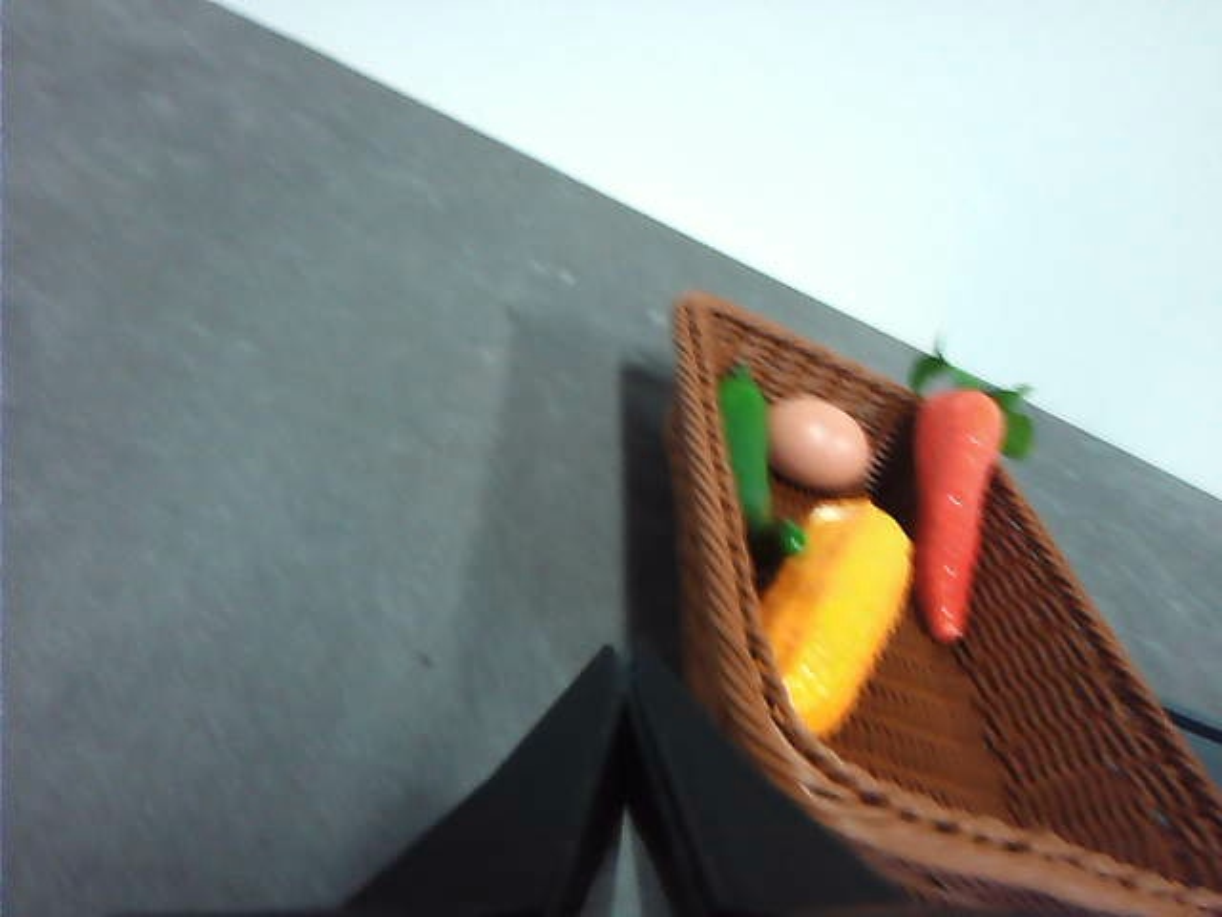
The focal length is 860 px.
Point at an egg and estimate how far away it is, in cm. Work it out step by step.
Location: (816, 444)
Opposite edges: (820, 400), (820, 490)
Size in pixels = 490 − 400 = 90 px
Real size ≈ 4.7 cm
Distance = focal length × real size / size in pixels = 860 × 4.7 / 90 = 44.9 cm
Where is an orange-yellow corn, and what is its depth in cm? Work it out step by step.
Location: (833, 602)
Opposite edges: (774, 580), (885, 641)
Size in pixels = √((885 − 774)² + (641 − 580)²) = 127 px
Real size ≈ 4.3 cm
Distance = focal length × real size / size in pixels = 860 × 4.3 / 127 = 29.1 cm
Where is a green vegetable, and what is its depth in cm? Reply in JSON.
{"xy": [739, 400], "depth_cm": 41.1}
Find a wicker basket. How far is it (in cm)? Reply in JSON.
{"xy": [1007, 768], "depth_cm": 34.6}
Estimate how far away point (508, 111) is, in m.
0.716
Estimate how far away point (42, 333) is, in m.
0.306
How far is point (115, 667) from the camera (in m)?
0.224
